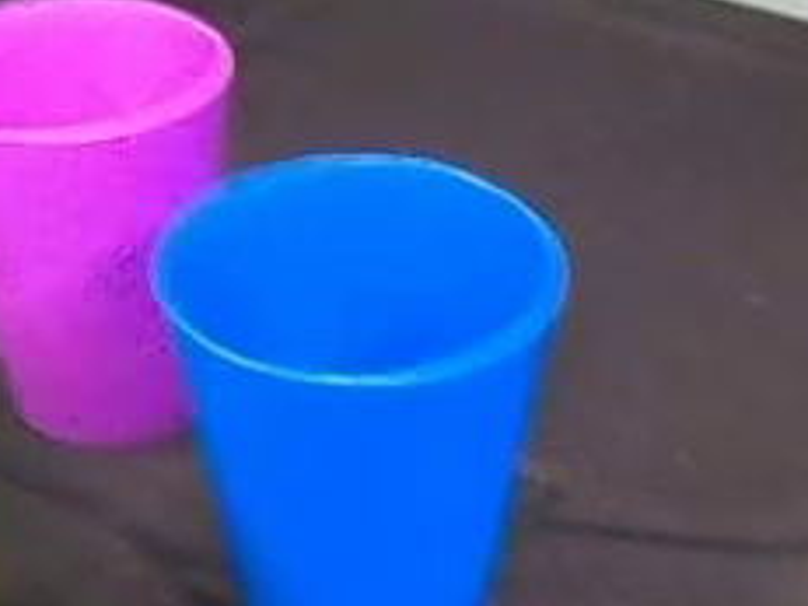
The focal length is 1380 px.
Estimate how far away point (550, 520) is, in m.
0.29
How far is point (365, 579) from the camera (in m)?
0.22
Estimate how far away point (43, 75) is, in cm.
29.6
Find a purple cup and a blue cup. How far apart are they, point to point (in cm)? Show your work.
Purple cup: pixel (71, 201), depth ≈ 25.3 cm
Blue cup: pixel (355, 397), depth ≈ 19.3 cm
Difference across the image ≈ 6.6 cm
Depth difference = 25.3 − 19.3 = 6.0 cm
Total distance = √(difference across the image² + depth difference²) = √(6.6² + 6.0²) = 8.9 cm
